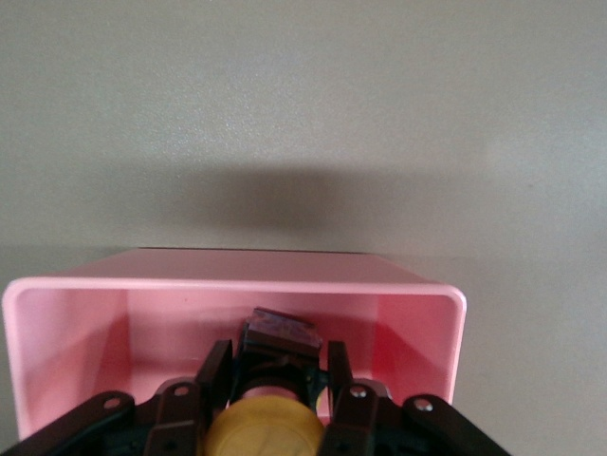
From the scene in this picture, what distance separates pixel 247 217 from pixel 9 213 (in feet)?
0.370

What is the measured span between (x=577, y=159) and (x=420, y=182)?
88 mm

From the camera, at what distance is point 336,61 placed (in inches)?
6.94

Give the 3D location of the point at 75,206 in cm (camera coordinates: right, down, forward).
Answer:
(-11.2, -1.1, 17.7)

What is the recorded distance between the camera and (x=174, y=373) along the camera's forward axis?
0.636 feet

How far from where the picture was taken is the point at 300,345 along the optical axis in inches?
5.95

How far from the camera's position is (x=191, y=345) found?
0.629ft

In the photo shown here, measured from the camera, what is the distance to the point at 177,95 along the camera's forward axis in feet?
0.565

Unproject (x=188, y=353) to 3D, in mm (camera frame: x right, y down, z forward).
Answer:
(-62, 65, 193)

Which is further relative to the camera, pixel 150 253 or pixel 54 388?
pixel 150 253

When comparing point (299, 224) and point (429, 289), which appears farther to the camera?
point (299, 224)

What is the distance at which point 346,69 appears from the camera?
17.8 centimetres

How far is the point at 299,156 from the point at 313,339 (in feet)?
0.287

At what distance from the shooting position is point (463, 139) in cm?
18.9

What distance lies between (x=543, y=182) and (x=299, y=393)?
0.170 metres

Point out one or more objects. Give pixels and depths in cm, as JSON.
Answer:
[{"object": "pink bin", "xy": [57, 324], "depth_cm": 12.6}, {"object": "yellow button", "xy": [263, 430], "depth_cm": 10.8}]

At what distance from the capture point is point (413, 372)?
0.520 feet

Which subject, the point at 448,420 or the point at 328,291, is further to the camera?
the point at 328,291
